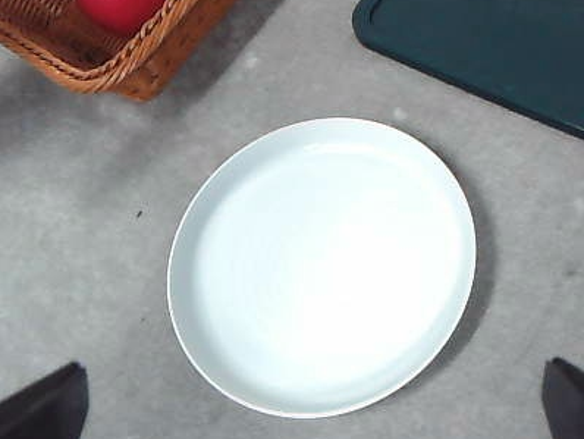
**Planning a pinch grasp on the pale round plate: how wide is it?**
around 186 millimeters

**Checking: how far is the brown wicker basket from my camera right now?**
around 436 millimeters

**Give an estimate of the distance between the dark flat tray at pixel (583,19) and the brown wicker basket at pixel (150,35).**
around 277 millimeters

